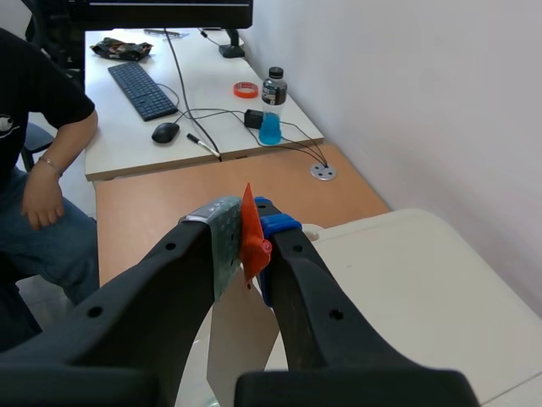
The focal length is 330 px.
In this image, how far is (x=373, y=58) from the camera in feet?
2.626

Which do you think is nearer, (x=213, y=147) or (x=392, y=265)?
(x=392, y=265)

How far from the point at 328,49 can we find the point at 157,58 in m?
0.755

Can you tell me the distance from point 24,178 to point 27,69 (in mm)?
300

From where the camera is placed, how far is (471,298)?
17.32 inches

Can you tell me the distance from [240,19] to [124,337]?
4.347ft

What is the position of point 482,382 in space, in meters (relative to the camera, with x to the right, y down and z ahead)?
(0.230, 0.202, 0.364)

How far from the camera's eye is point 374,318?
41.0 centimetres

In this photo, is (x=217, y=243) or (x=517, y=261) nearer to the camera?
(x=217, y=243)

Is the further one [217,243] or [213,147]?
[213,147]

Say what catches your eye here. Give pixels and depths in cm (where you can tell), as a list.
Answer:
- keyboard [140,90]: 112.6 cm
- orange handle [251,236]
- person [33,128]
- bottle [271,115]: 96.1 cm

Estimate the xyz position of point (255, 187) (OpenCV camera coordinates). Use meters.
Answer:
(-0.055, -0.037, 0.877)

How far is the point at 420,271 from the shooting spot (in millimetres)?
464

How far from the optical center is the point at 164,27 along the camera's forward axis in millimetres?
1135

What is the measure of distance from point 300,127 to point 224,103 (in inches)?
11.04

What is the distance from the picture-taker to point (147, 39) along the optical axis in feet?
4.821

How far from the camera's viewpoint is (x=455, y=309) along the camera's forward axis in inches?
16.80

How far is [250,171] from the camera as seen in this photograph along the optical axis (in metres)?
0.921
